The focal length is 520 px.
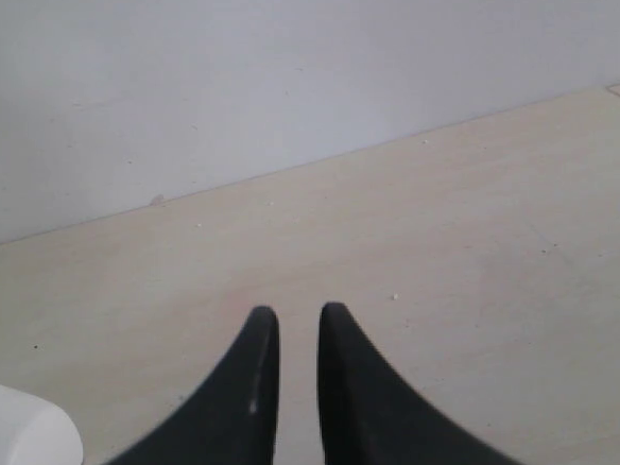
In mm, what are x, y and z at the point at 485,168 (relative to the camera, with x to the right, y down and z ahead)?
(194, -71, 583)

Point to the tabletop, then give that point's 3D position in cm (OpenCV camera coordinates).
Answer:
(437, 245), at (11.7, 1.2, 48.6)

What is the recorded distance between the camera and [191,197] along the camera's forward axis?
2.322 feet

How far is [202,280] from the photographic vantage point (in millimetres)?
531

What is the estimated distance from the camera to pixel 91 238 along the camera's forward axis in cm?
67.9

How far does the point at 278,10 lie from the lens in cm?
58.5

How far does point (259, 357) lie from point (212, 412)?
17mm

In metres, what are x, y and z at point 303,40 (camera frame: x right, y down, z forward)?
(-0.008, -0.226, 0.608)

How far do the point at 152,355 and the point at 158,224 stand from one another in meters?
0.246

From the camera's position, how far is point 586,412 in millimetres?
318

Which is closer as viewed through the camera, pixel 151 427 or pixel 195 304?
pixel 151 427

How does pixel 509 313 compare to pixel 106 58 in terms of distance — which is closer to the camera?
pixel 509 313

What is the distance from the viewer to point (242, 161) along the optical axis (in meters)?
0.693

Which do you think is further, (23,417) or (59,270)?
(59,270)

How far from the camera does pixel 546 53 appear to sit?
2.124 ft

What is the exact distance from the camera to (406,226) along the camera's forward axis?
52.3 cm

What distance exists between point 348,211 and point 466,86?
0.241m

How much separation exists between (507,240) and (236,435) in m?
0.438
